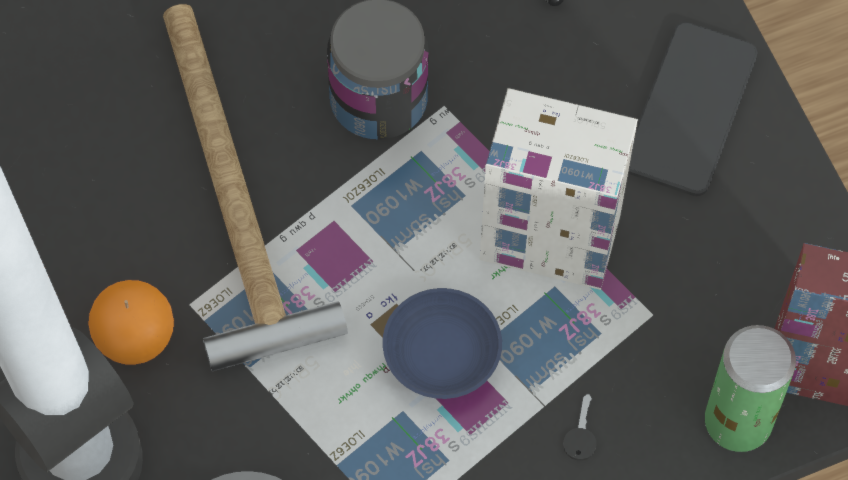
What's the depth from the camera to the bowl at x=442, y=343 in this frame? 6.5 feet, roughly.
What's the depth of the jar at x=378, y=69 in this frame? 6.5 feet, roughly.
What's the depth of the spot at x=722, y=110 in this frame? 6.8 feet, roughly.
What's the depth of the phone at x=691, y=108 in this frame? 6.8 feet, roughly.
